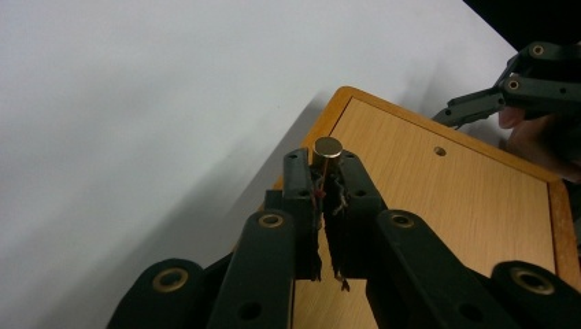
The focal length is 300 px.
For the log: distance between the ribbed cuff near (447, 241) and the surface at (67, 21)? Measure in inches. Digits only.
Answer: not in frame
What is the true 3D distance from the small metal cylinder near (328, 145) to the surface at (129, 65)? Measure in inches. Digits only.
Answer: 4.0
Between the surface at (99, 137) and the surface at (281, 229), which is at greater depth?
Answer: surface at (99, 137)
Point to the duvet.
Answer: can't see any duvet
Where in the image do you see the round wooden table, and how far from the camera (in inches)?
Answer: not in this picture
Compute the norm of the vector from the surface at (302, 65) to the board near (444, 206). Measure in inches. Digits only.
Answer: 4.5
